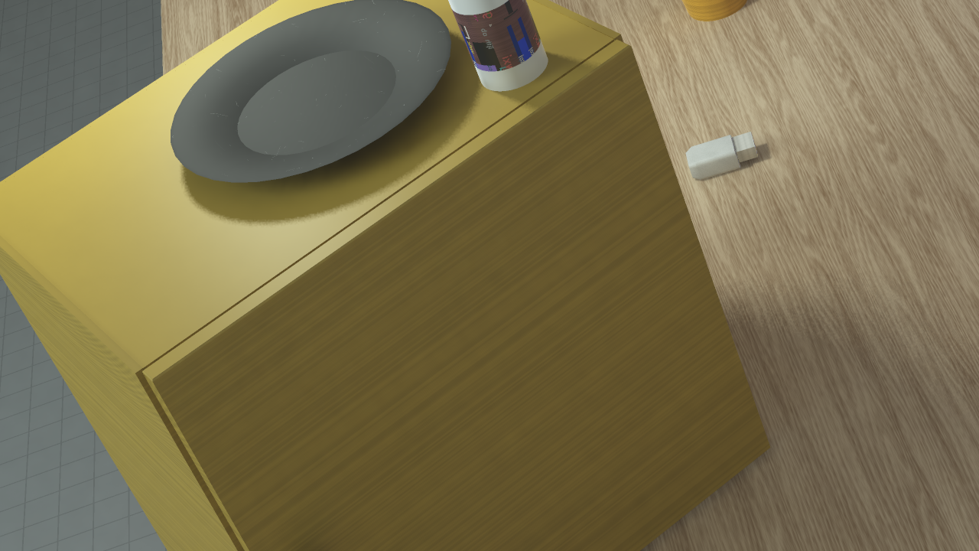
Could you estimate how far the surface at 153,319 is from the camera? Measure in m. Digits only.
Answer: 1.25
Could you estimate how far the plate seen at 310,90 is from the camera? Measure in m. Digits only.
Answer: 1.38
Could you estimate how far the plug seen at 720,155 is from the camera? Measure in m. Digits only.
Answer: 1.76
